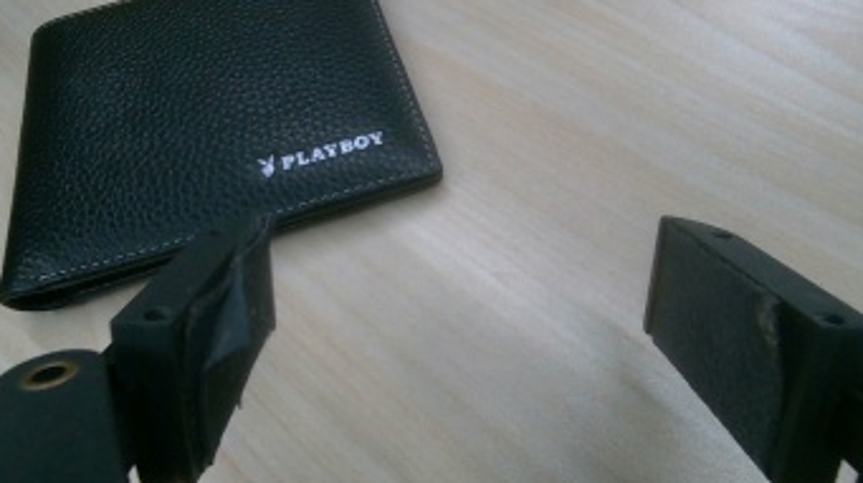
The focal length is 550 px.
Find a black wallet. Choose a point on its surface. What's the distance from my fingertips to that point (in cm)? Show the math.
Where the fingertips would meet: pixel (452, 241), depth ≈ 11.2 cm
Black wallet: pixel (221, 102), depth ≈ 15.6 cm
Ahead = object depth − fingertip depth = 15.6 − 11.2 = 4.4 cm
Right of the fingertips ≈ -6.2 cm
Down from the fingertips ≈ -3.7 cm
Distance = √(ahead² + right² + down²) = √(4.4² + (-6.2)² + (-3.7)²) = 8.5 cm
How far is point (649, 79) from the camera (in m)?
0.155
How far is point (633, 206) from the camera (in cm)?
13.7
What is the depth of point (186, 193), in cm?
14.4
